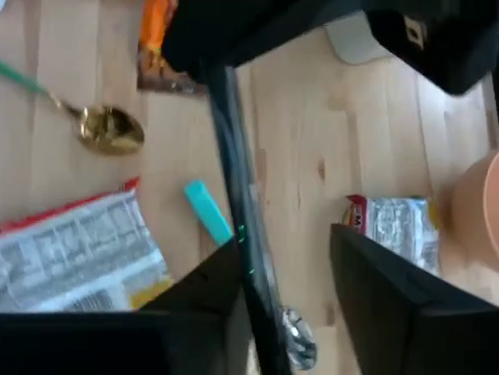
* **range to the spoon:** 27.0 cm
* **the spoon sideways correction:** left: 13.9 cm
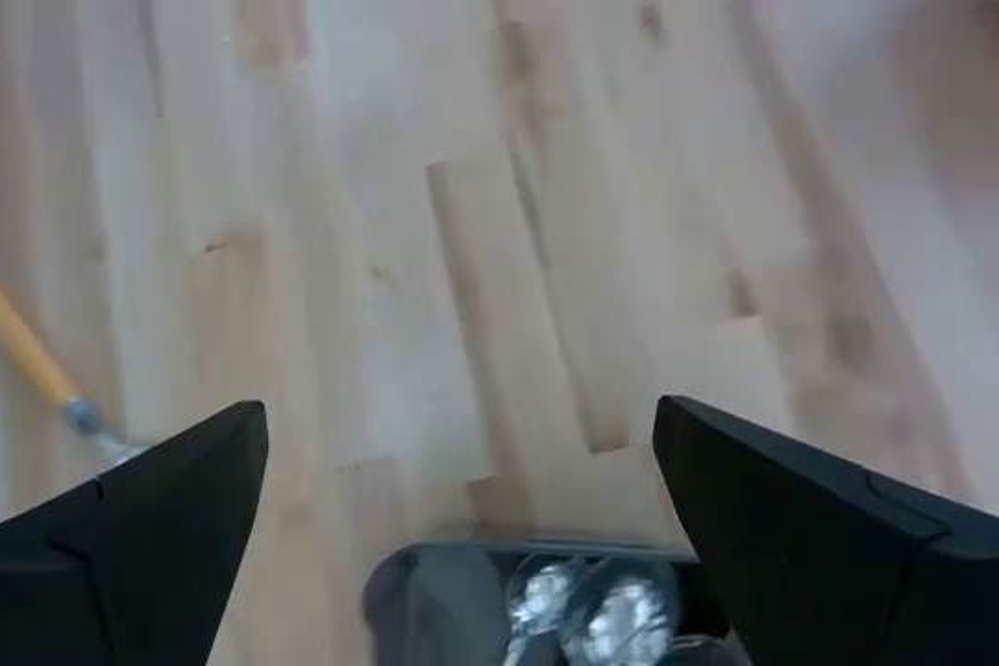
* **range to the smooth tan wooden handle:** 32.1 cm
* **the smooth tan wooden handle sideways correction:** left: 23.3 cm
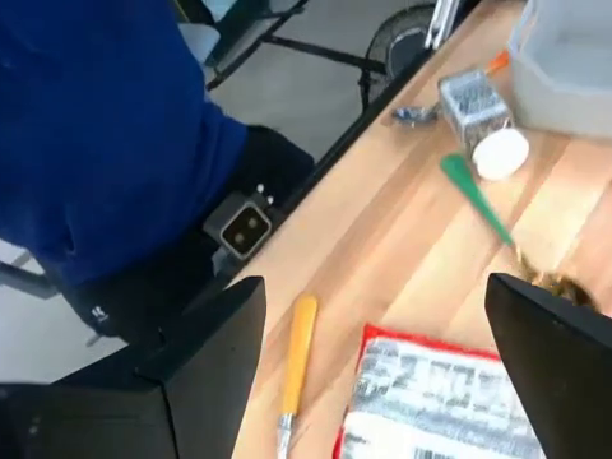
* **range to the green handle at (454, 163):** 38.8 cm
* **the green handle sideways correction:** right: 9.0 cm
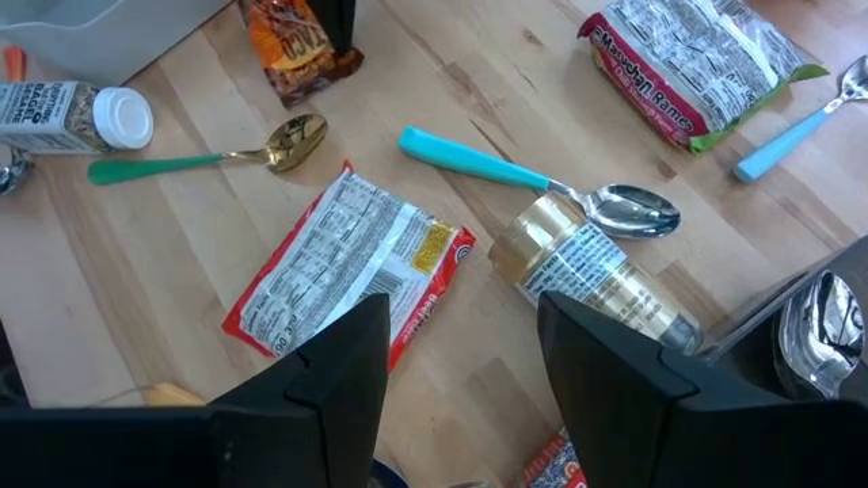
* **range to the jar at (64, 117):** 31.6 cm
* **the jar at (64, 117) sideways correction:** left: 27.5 cm
